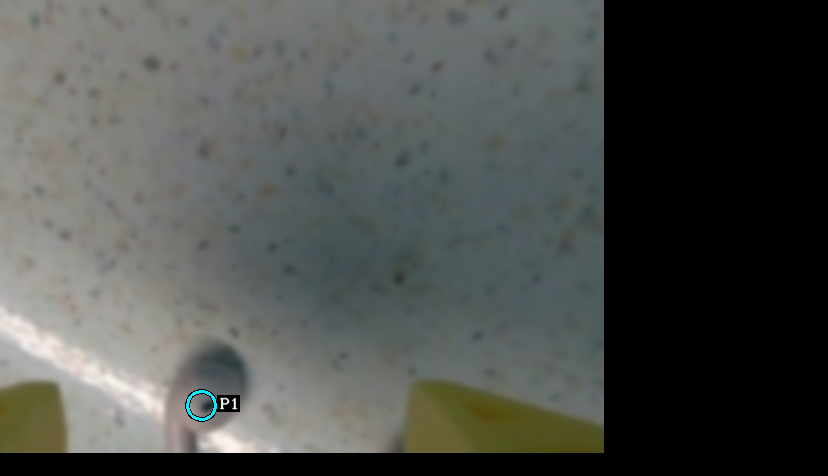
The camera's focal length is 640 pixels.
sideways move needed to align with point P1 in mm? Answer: 7mm left.
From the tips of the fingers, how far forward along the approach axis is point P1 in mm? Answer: 38mm.
